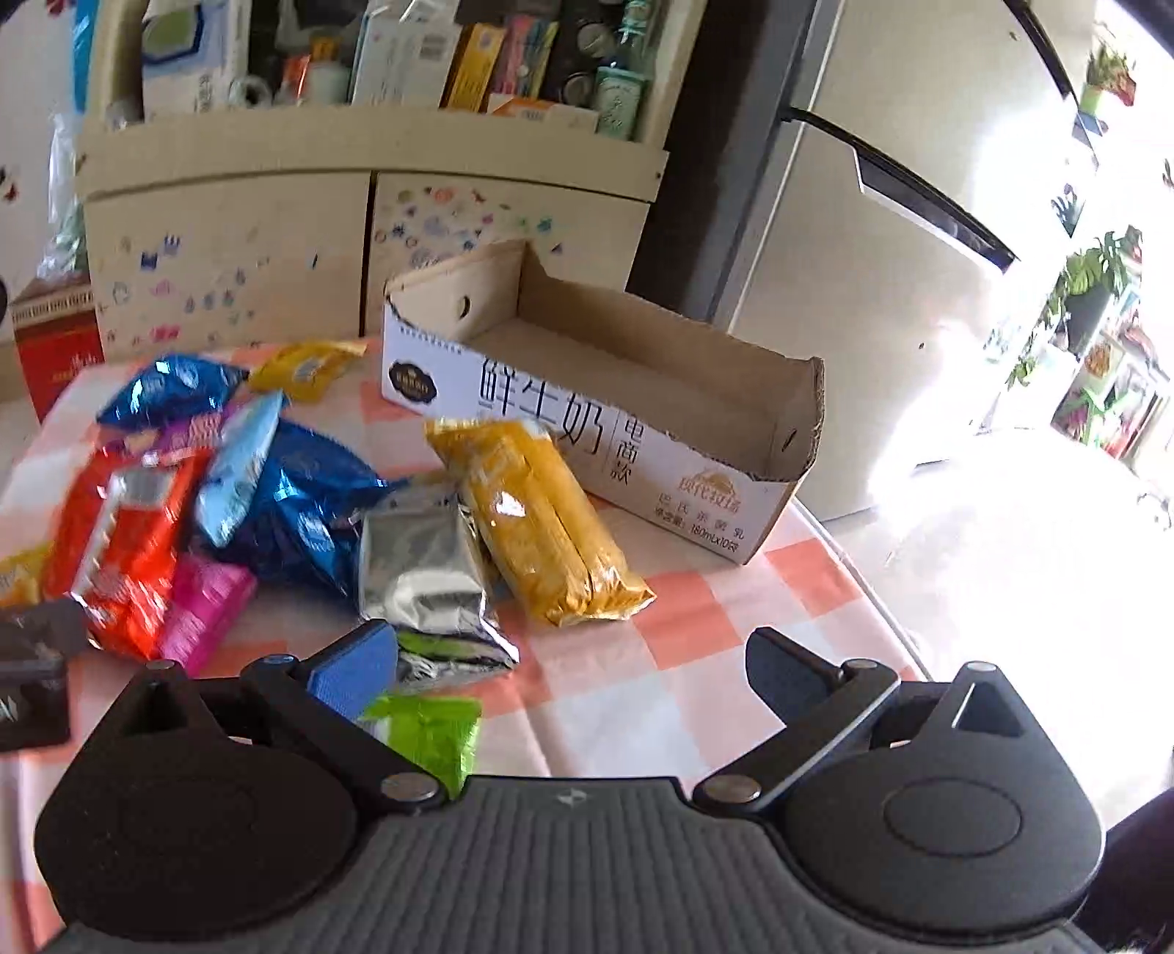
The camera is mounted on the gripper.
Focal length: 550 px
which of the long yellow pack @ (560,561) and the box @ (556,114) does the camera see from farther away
The box.
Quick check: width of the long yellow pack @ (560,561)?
Approximately 5.3 cm.
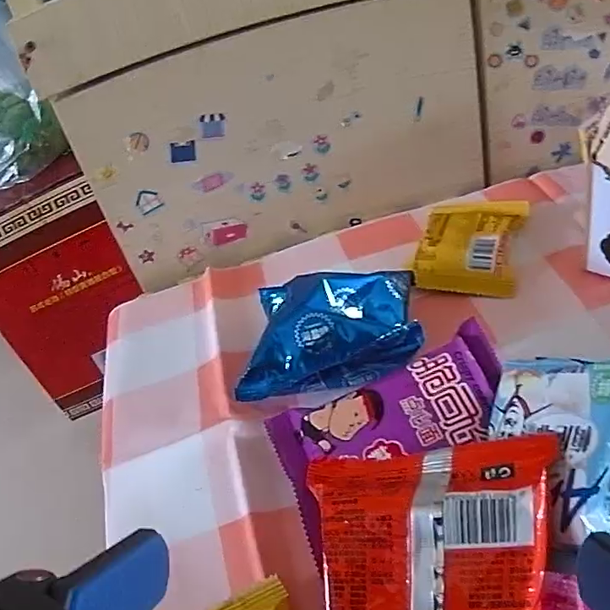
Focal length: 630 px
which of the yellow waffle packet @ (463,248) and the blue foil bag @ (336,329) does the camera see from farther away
The yellow waffle packet.
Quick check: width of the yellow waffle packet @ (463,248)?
Approximately 5.3 cm.
